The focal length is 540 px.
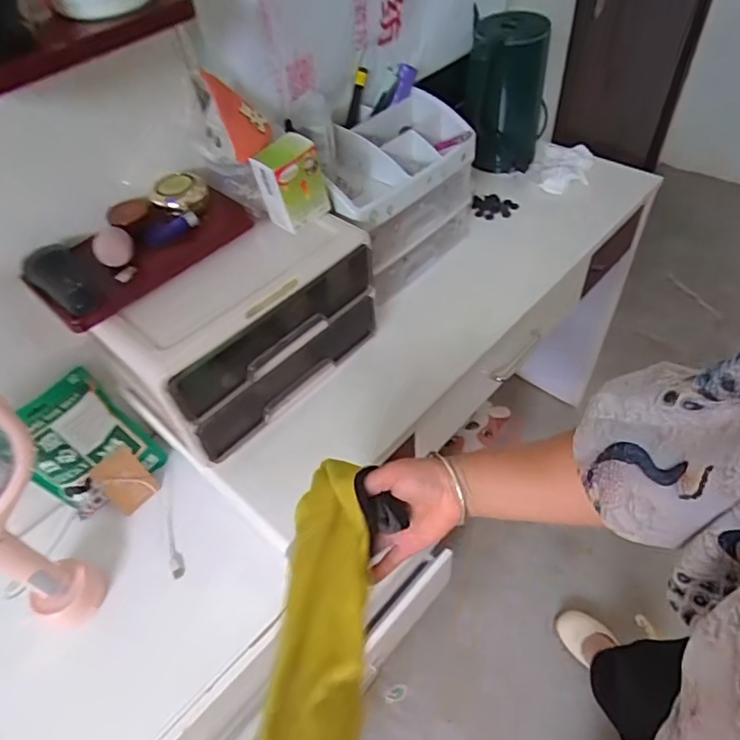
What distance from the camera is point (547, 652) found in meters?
1.223

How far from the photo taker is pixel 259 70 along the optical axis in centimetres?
71.6

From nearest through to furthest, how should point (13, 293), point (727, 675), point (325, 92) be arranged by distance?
point (727, 675), point (13, 293), point (325, 92)

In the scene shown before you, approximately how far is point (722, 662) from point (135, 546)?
0.817 m

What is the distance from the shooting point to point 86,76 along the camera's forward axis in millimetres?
615

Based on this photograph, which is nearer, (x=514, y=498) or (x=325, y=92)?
(x=514, y=498)

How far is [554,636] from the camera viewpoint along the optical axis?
4.015 ft

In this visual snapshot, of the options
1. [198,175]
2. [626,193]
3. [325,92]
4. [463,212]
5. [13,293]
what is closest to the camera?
[13,293]

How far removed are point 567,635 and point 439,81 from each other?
3.897 ft

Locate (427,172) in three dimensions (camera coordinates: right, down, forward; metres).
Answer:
(0.083, -0.284, 0.780)

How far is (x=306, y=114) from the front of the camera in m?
0.786

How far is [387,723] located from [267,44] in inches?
49.55

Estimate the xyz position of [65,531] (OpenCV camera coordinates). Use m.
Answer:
(-0.471, 0.250, 0.838)

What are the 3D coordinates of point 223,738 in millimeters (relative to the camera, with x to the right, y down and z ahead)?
(-202, 508, 747)

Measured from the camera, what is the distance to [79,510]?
84.5 cm

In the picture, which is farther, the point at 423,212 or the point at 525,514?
the point at 423,212

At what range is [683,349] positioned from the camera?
1.696m

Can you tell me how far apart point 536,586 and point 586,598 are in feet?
0.370

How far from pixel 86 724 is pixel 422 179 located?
2.970 ft

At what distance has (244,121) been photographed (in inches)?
26.23

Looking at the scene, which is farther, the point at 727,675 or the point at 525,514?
the point at 525,514

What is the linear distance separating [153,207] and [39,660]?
0.663 m

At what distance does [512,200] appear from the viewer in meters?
1.021
